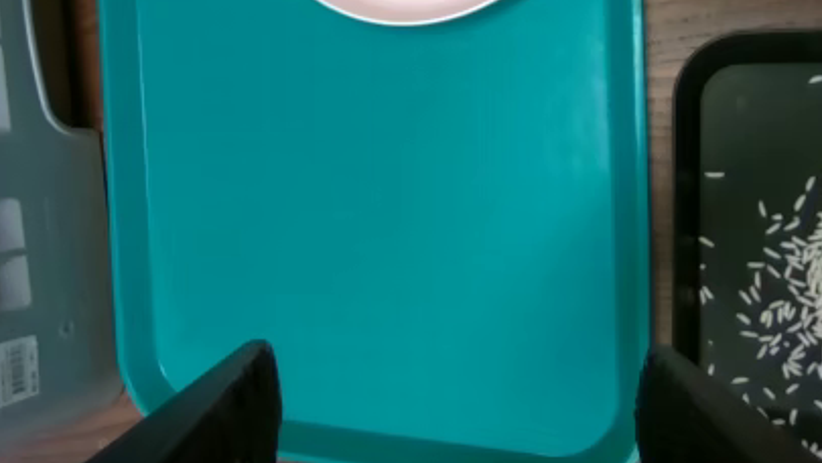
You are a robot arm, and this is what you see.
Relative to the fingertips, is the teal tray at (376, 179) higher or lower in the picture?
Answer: higher
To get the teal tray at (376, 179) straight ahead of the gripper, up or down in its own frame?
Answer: down
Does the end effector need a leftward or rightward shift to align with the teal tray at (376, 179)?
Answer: left
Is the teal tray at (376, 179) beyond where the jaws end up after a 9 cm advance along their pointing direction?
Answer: yes
